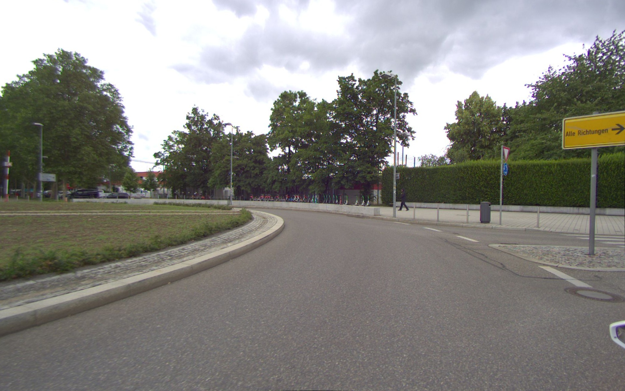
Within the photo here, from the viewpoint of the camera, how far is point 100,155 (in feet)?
156

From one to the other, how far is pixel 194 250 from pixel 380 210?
18283 millimetres

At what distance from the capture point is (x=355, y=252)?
7.50 m

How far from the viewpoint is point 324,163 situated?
37.5m

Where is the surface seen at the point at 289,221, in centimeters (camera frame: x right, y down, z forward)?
(-112, 100, 1423)

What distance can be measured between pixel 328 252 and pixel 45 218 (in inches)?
340

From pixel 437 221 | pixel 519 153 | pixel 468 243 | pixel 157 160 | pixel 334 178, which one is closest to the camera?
pixel 468 243

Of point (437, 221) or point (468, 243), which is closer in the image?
point (468, 243)

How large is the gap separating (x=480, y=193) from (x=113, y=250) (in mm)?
28120

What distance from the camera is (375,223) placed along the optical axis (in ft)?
48.7

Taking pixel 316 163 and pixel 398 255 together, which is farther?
pixel 316 163

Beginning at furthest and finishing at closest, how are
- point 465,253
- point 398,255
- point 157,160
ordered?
point 157,160 > point 465,253 > point 398,255

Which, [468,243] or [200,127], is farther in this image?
[200,127]

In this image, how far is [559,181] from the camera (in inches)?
942

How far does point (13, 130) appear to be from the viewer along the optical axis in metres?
44.4

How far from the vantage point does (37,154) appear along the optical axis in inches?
1679

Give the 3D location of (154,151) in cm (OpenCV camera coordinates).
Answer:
(-3246, -912, 6501)

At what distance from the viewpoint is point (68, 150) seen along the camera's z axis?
4500 cm

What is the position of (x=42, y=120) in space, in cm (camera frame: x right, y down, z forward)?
(-3571, -974, 4201)

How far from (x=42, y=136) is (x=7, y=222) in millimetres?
46929

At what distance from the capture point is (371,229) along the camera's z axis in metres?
12.4

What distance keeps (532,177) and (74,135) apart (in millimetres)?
53489

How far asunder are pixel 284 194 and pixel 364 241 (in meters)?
37.9
